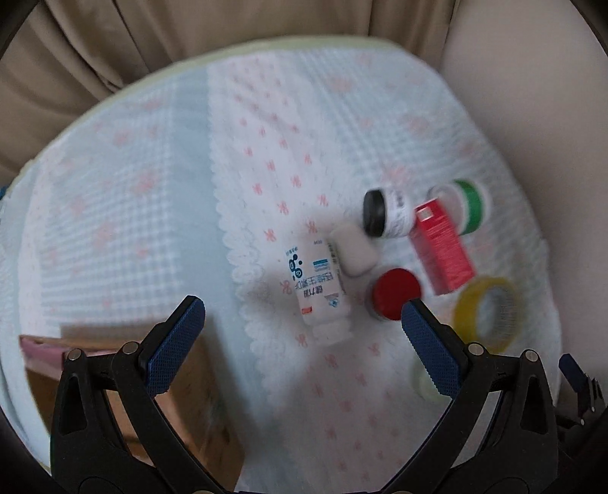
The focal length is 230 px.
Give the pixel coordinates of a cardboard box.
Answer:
(182, 410)

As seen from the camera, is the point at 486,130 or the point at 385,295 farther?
the point at 486,130

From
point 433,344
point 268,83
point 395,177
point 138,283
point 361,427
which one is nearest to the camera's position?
point 433,344

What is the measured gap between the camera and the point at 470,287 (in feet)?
0.692

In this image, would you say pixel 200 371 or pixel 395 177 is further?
pixel 395 177

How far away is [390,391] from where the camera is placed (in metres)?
0.191

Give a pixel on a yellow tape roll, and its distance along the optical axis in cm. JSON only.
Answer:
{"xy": [488, 310], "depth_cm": 21.5}

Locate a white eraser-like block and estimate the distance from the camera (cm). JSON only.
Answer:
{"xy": [353, 250], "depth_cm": 23.7}

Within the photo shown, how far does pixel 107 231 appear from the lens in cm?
24.2

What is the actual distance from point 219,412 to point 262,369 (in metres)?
0.068

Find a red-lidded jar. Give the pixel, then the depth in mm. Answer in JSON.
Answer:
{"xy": [395, 292], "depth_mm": 196}

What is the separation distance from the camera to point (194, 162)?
0.279 m

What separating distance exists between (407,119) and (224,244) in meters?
0.331

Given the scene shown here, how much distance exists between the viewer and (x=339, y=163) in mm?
282

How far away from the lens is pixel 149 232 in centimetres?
24.5

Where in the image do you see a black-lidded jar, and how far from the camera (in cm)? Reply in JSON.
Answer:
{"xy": [386, 218], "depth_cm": 21.2}

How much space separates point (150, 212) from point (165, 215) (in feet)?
0.091

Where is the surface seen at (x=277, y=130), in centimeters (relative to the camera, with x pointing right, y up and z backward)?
(-3.7, 14.4, -29.8)

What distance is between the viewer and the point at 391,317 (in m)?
0.189

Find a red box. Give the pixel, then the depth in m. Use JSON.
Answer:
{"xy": [442, 247], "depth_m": 0.207}

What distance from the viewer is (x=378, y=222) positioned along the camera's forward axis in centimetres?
21.7

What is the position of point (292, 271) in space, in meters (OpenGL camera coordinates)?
(-0.010, -0.032, -0.206)

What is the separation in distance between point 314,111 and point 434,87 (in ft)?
0.969
